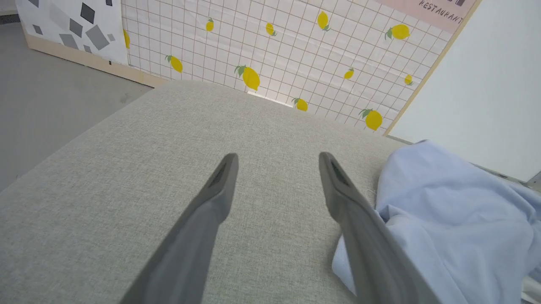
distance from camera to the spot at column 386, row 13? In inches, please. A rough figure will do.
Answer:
approx. 27in
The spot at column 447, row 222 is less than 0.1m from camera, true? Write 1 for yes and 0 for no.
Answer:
0
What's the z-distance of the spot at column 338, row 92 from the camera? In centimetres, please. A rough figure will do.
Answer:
approx. 85cm
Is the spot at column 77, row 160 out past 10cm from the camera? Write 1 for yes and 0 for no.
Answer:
1
